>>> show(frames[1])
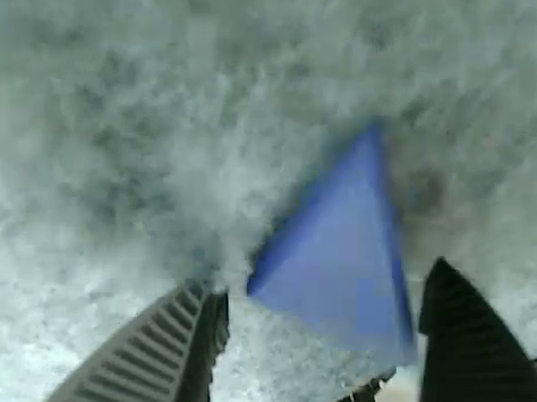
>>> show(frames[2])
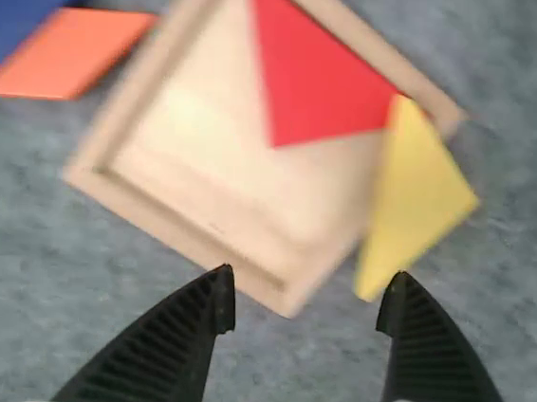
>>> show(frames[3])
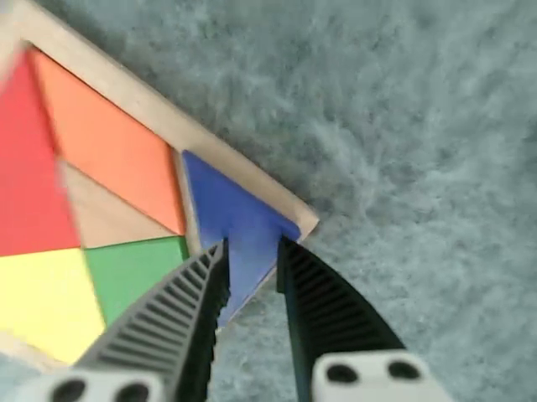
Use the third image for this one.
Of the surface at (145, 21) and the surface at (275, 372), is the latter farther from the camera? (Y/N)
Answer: Y
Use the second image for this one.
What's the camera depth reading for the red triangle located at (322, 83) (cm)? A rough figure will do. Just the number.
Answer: 18
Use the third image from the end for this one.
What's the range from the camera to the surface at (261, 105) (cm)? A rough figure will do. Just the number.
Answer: 9
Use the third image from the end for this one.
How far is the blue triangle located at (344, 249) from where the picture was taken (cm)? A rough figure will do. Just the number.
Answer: 11
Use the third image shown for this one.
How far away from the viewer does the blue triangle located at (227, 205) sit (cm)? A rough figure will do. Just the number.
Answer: 13
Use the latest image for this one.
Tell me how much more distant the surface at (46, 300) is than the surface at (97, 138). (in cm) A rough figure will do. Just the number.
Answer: 2
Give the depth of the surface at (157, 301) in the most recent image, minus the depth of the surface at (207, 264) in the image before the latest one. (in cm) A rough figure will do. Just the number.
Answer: -11
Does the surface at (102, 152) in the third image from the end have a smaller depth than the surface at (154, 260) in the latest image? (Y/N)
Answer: Y
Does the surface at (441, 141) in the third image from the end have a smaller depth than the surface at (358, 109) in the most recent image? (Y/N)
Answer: Y
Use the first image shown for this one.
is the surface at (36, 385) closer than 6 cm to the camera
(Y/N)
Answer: N
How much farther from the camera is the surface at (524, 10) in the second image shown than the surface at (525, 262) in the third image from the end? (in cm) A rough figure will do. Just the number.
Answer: 4
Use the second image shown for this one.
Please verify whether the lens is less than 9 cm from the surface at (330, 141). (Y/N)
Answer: N
